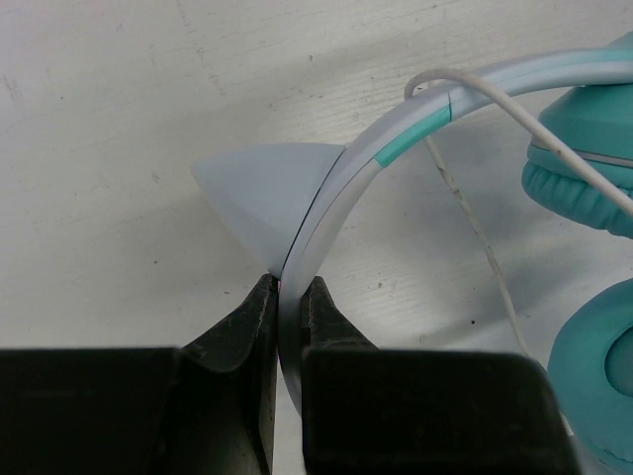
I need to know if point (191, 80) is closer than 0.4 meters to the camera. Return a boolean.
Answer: True
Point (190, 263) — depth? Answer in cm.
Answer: 23.7 centimeters
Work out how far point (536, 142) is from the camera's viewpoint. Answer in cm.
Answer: 11.3 centimeters
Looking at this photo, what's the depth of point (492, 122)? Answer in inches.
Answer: 8.6 inches
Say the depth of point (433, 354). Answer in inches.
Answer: 1.4 inches
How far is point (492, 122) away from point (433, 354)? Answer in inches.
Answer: 8.7 inches
